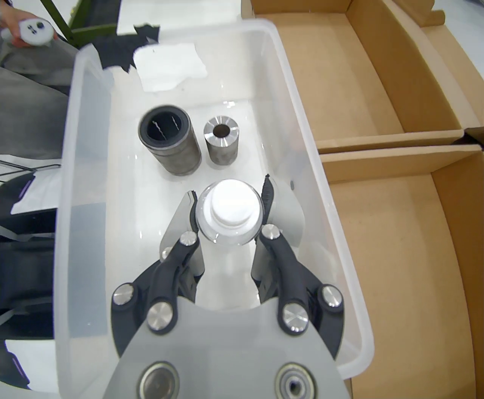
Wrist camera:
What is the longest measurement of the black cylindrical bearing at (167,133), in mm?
Roughly 78 mm.
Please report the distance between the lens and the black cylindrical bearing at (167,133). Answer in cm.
20.7 cm from the camera.
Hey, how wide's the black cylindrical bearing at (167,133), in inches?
The black cylindrical bearing at (167,133): about 1.9 in.
